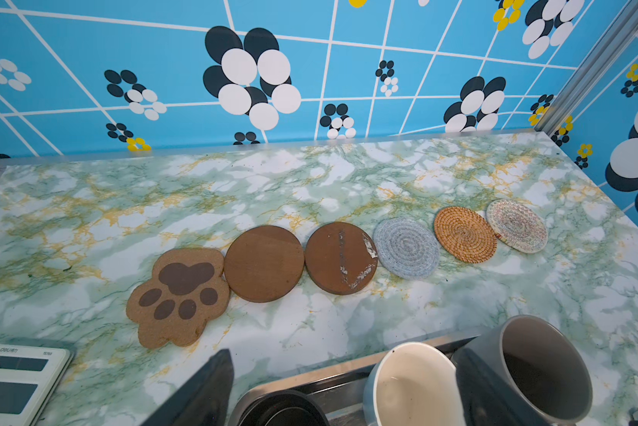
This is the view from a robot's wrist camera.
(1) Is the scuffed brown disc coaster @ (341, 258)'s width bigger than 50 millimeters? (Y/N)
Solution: Y.
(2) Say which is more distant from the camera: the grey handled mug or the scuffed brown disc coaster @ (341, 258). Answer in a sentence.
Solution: Out of the grey handled mug and the scuffed brown disc coaster @ (341, 258), the one further from the camera is the scuffed brown disc coaster.
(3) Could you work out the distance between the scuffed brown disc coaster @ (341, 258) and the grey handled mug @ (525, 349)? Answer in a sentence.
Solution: The vector from the scuffed brown disc coaster @ (341, 258) to the grey handled mug @ (525, 349) has a length of 233 millimeters.
